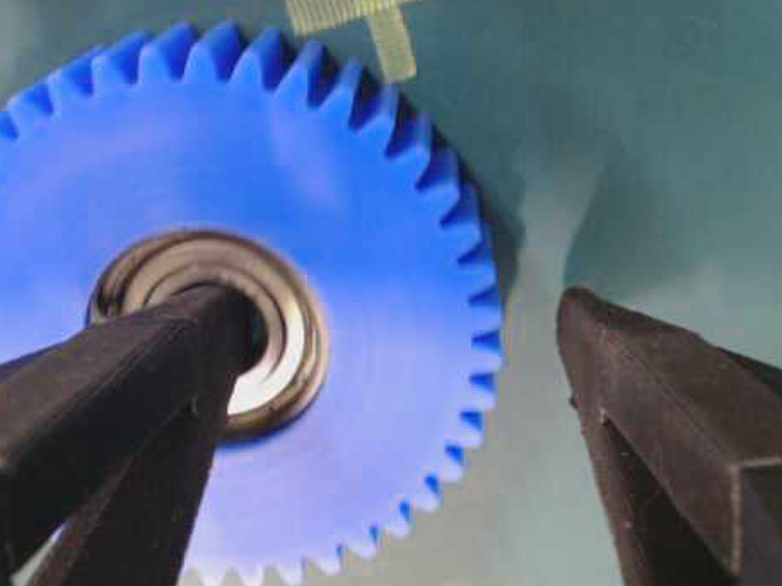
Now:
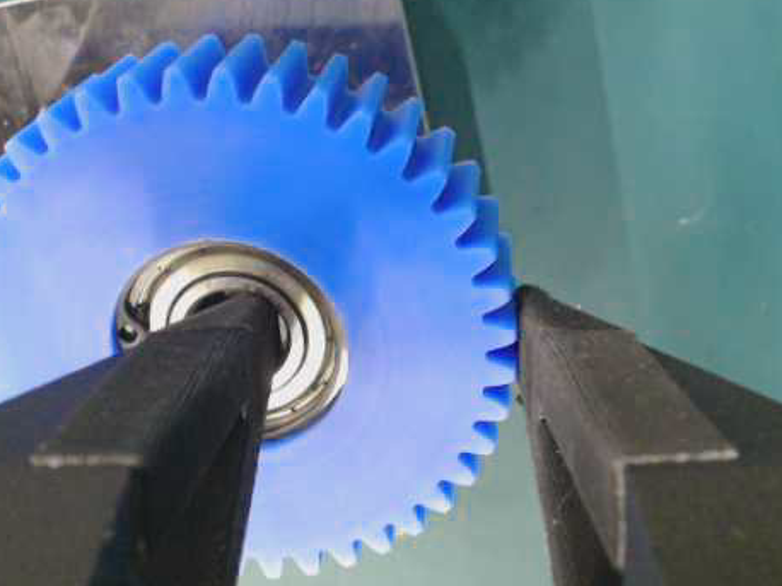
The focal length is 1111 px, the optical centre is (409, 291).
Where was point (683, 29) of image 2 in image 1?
out of view
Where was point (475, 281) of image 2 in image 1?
moved
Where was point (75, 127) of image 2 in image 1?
moved
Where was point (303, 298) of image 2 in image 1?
moved
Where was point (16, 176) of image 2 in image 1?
moved
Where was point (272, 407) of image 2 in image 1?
moved
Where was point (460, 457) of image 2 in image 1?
moved
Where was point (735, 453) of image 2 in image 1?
on the gripper
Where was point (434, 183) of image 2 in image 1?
moved
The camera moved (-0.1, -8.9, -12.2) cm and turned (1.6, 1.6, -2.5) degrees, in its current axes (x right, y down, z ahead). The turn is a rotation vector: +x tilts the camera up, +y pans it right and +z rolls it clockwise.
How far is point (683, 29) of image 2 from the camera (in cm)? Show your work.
In image 1: out of view, so can't triangulate
Depth by eye ≈ 24.2 cm
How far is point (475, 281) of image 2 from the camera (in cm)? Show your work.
In image 1: it moved, so can't triangulate
Depth by eye ≈ 15.6 cm
